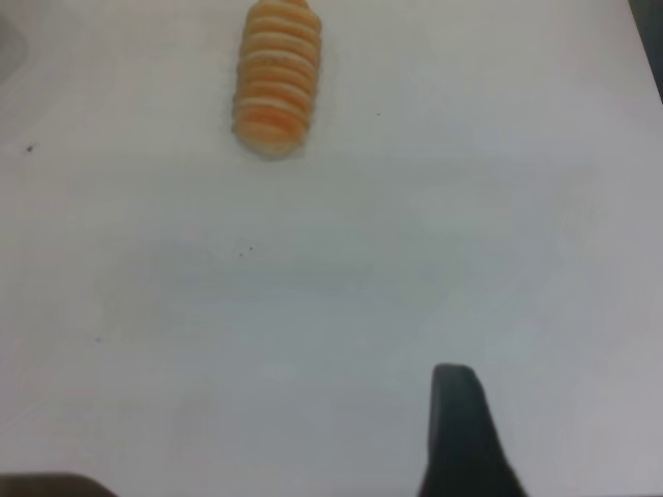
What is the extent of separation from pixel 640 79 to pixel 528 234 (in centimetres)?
18.5

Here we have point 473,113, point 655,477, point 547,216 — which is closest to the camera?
point 655,477

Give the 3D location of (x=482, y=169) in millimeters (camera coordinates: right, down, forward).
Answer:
(123, -67, 499)

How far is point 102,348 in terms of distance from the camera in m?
0.437

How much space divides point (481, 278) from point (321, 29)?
265 mm

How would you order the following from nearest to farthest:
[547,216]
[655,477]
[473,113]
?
1. [655,477]
2. [547,216]
3. [473,113]

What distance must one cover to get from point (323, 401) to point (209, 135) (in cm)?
23.4

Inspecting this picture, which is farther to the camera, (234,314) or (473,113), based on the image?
(473,113)

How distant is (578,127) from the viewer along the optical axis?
1.691ft

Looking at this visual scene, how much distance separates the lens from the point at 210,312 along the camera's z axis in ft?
1.471

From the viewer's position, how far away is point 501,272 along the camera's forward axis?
18.17 inches

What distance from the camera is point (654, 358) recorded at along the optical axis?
17.11 inches

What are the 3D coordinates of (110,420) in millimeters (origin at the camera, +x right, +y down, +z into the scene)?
(-142, 110, 417)

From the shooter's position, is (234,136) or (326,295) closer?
(326,295)

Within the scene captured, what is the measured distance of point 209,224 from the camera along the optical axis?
0.478 metres

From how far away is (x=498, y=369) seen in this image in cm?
43.2

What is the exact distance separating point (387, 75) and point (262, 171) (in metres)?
0.141

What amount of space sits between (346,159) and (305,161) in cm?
3.3

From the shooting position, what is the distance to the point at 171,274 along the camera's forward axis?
461 mm

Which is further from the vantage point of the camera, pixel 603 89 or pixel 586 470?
pixel 603 89

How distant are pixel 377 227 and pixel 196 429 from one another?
0.194 m

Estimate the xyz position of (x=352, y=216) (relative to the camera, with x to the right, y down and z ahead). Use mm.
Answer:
(20, -28, 481)

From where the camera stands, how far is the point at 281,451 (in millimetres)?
408
